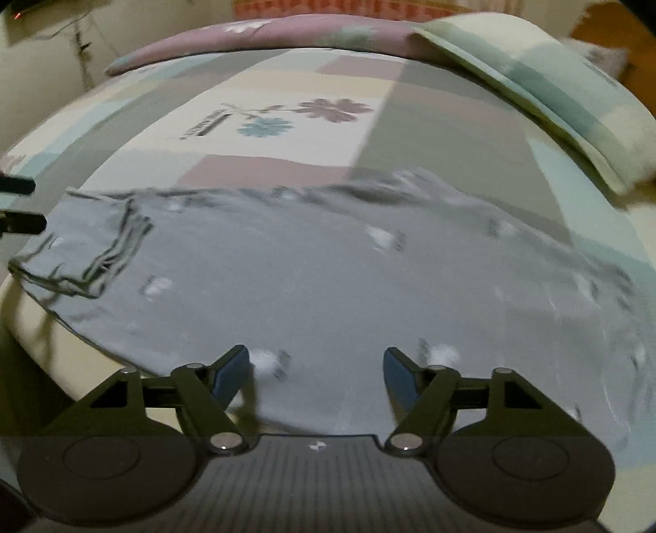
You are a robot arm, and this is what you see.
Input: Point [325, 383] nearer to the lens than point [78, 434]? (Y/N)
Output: N
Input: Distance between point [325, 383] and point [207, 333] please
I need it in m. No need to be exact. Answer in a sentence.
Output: The distance separating point [325, 383] and point [207, 333] is roughly 0.08 metres.
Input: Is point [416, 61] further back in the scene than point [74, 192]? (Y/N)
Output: Y
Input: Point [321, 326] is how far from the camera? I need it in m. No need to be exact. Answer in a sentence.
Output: By my estimate, point [321, 326] is 0.18 metres from the camera.
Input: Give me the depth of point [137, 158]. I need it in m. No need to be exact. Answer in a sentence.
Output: The distance between the lens and point [137, 158] is 0.33 metres.
